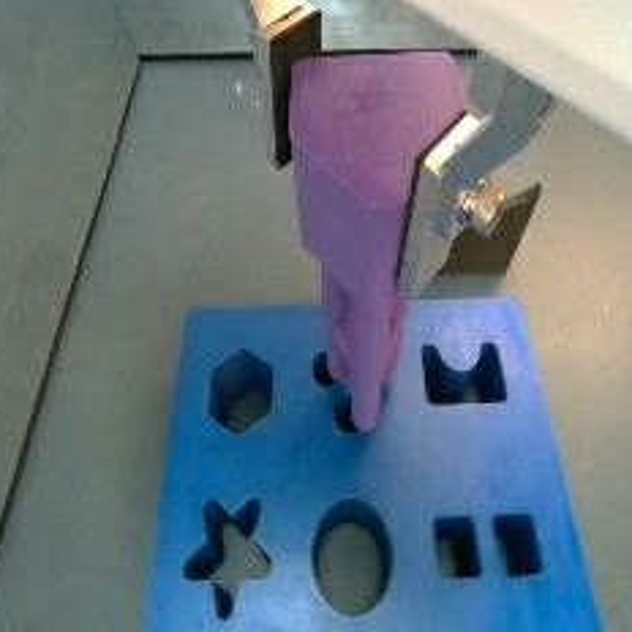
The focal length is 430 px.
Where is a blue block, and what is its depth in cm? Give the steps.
Location: (483, 478)
Edge pixels: (167, 465), (557, 465)
Size in the image = 557 - 167 = 390 px
Actual size: about 22.4 cm
Depth = focal length * actual size / size in the image = 430 * 22.4 / 390 = 24.7 cm
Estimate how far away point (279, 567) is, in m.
0.223
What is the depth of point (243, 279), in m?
0.362
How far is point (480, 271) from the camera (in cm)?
36.0
